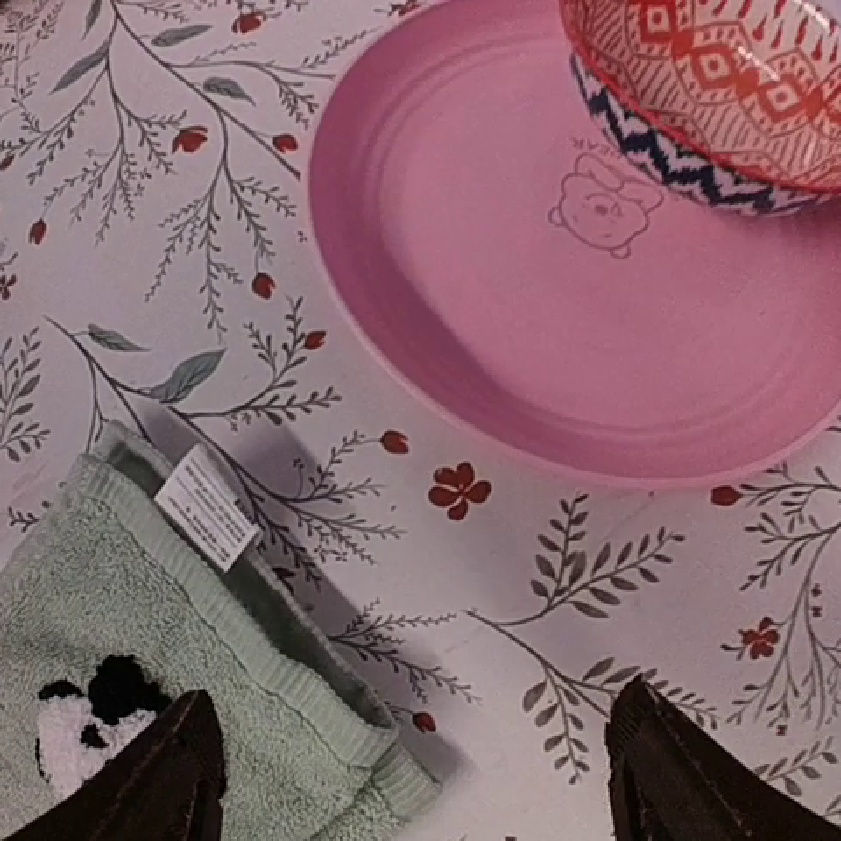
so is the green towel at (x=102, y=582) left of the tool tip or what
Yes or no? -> Yes.
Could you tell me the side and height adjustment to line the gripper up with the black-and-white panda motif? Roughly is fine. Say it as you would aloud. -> Left by nine centimetres, then down by six centimetres.
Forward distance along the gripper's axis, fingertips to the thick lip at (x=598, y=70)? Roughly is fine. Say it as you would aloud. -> Ten centimetres.
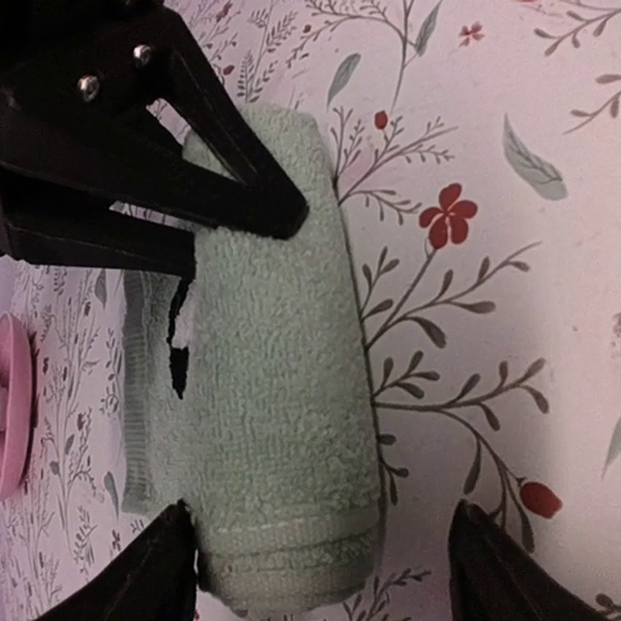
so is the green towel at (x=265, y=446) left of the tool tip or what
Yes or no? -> Yes.
